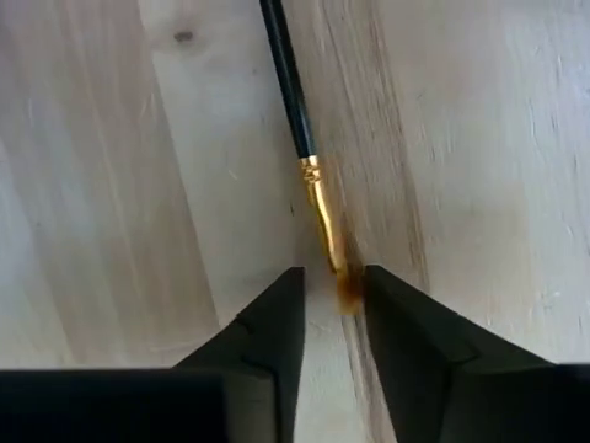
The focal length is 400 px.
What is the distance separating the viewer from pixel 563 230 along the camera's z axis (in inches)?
4.07

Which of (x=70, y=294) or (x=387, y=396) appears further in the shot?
(x=70, y=294)

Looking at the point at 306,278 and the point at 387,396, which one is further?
the point at 306,278

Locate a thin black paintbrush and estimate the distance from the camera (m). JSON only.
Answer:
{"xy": [289, 99], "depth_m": 0.097}

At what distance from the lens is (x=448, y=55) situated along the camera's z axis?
96 mm

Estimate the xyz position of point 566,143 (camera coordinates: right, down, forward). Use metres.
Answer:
(0.070, -0.020, 0.099)

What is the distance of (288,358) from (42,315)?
79mm

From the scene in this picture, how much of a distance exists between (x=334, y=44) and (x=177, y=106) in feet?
0.14

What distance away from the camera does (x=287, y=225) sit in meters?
0.10

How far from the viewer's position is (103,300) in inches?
4.29

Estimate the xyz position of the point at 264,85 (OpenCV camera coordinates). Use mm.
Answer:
(-7, -34, 98)

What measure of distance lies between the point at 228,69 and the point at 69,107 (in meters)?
0.04

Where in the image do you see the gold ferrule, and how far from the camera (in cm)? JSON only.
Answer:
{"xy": [317, 203], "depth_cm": 10.2}

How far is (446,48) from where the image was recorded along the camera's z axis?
0.10 m

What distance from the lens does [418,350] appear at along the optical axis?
6.8cm

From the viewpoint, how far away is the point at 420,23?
9.5cm

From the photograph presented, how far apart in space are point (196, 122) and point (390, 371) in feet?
0.24

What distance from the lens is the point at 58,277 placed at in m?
0.11

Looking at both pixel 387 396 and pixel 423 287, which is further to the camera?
pixel 423 287
